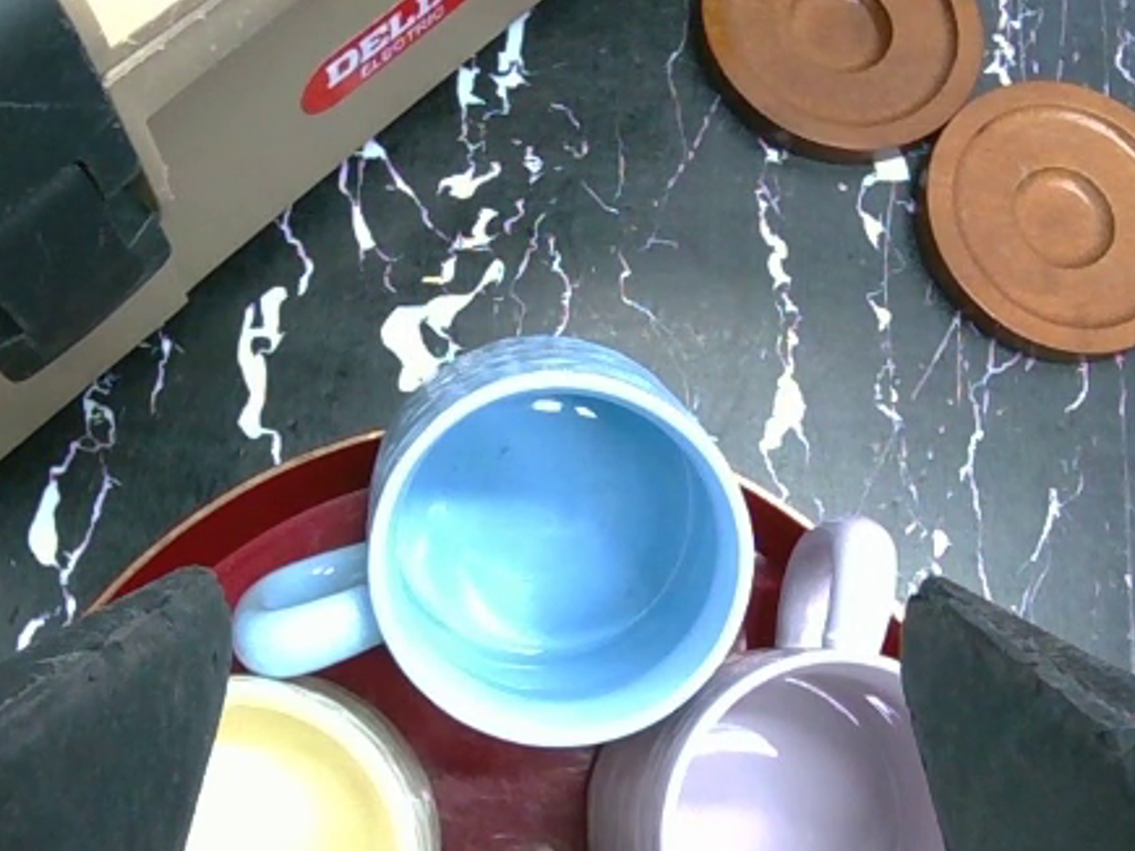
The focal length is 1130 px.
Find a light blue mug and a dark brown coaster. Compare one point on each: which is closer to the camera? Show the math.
Light blue mug: at (549, 572), depth: about 33.1 cm
Dark brown coaster: at (841, 24), depth: about 42.6 cm
Compare the depths: 33.1 < 42.6
Closer: light blue mug
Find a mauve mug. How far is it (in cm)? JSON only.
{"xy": [757, 820], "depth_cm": 33.4}
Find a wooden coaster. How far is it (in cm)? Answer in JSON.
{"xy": [1065, 225], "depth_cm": 41.5}
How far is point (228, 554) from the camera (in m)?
0.344
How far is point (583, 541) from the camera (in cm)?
32.6
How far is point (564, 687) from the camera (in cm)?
29.0
